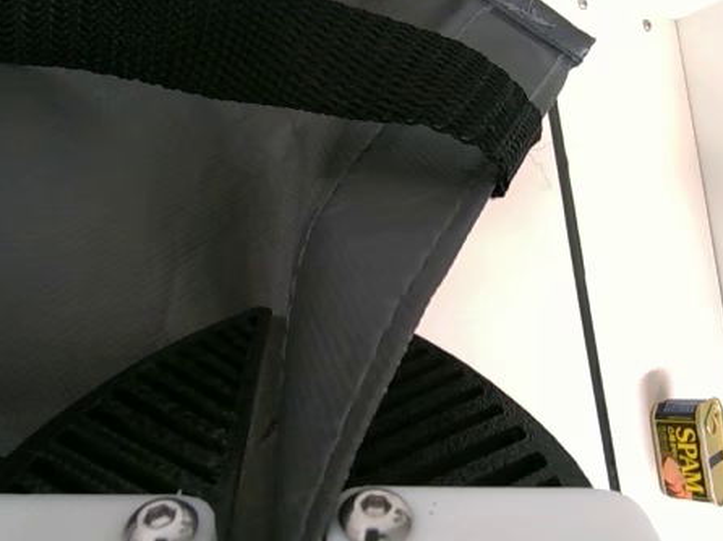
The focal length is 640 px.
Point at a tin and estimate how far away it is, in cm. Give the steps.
Pixel: (694, 454)
Edge pixels: (685, 398), (699, 501)
Apparent size = √((699 − 685)² + (501 − 398)²) = 104 px
True size ≈ 9.6 cm
Depth = focal length × true size ÷ apparent size = 640 × 9.6 ÷ 104 = 59.1 cm
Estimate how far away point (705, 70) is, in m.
0.74
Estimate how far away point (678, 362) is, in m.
0.67
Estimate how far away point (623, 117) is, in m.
0.65
